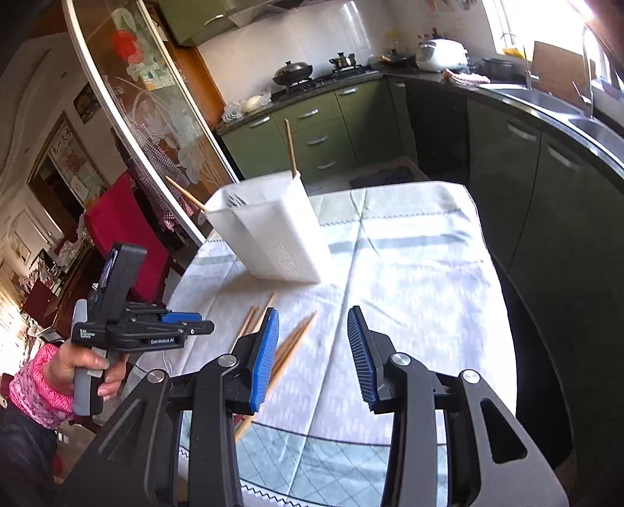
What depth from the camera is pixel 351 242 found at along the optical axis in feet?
1.29

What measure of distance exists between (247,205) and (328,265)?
0.16 m

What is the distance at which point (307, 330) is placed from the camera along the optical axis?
0.31m

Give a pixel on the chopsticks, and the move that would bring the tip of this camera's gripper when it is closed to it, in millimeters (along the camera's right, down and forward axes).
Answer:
(293, 343), offset (-23, 77, 174)

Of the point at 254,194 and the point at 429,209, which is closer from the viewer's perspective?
the point at 254,194

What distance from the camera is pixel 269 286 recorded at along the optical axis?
1.286 feet

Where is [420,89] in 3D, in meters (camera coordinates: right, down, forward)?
(0.587, -0.890, 0.945)

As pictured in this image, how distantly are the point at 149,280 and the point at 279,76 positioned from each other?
1622 mm

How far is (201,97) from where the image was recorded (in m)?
1.40

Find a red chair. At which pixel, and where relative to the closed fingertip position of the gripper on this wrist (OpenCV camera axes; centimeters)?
(124, 226), offset (-89.7, -18.8, 77.6)

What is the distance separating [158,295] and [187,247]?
1156mm

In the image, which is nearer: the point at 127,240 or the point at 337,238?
the point at 337,238

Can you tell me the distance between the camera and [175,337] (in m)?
0.21

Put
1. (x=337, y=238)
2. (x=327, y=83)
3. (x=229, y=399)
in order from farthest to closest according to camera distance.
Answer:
(x=327, y=83) → (x=337, y=238) → (x=229, y=399)

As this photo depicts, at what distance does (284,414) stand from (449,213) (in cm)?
39.2

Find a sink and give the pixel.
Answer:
[546,97]

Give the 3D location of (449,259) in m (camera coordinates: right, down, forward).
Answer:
(0.198, 0.003, 0.301)

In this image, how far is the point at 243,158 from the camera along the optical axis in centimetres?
166.3

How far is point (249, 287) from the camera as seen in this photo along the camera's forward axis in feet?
1.34

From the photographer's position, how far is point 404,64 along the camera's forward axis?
123.1cm
